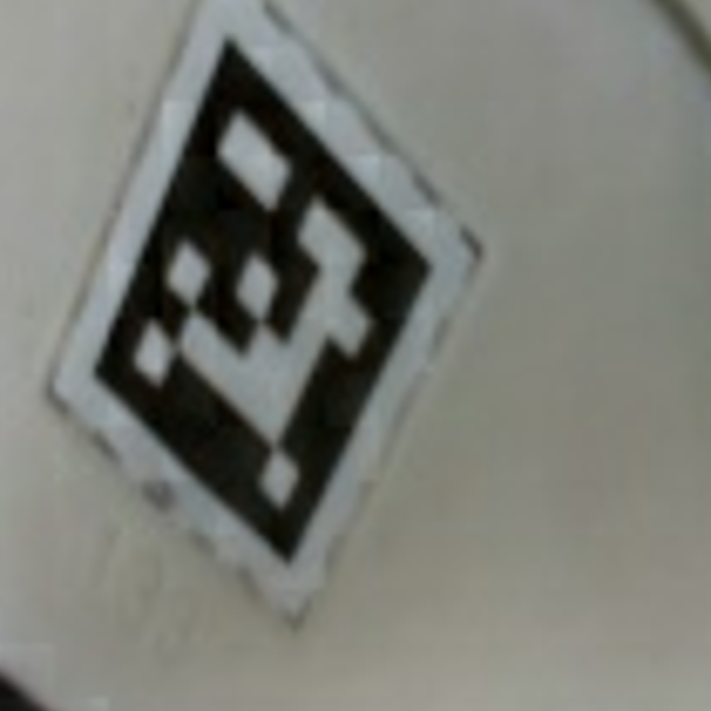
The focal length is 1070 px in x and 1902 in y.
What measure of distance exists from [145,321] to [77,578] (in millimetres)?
15

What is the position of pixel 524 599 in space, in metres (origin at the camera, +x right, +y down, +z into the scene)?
(0.015, 0.012, 0.094)

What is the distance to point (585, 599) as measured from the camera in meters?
0.095

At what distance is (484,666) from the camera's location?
9.5cm

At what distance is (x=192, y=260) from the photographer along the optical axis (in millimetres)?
81

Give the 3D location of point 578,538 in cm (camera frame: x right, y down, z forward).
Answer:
(1.9, 0.9, 9.3)

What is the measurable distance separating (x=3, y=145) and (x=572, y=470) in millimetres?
48

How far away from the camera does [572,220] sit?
3.32 inches

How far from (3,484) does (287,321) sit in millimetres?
24

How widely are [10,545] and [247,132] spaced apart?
2.8 centimetres

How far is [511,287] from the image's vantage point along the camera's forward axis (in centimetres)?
8.5

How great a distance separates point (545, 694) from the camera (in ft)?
0.318

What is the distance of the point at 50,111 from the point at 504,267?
0.116 feet

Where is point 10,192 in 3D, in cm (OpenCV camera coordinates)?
(-2.6, -0.7, 7.8)

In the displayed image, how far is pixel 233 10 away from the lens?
0.076m

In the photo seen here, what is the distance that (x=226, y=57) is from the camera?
0.077 metres

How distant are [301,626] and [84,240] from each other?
0.089 feet

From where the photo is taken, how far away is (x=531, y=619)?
0.310 feet
